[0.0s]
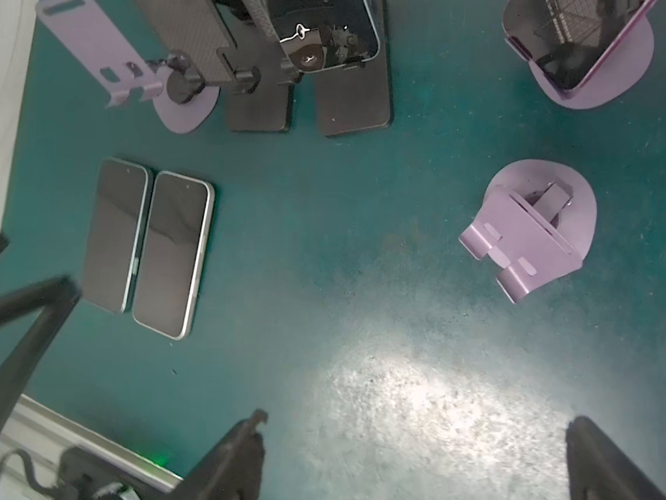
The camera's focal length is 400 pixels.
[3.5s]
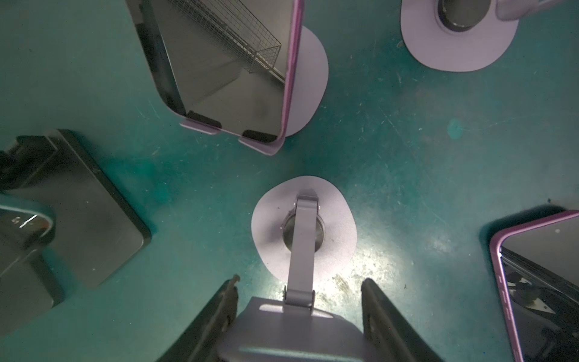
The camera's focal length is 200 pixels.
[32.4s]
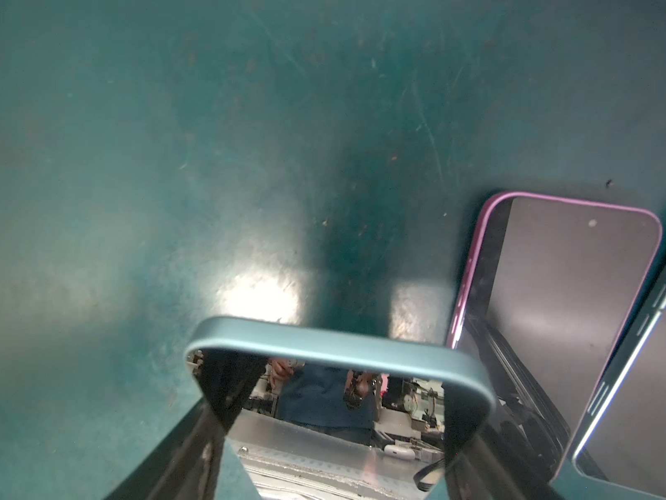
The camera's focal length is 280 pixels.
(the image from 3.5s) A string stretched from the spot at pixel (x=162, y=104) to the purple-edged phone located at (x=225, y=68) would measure 10.8 cm.
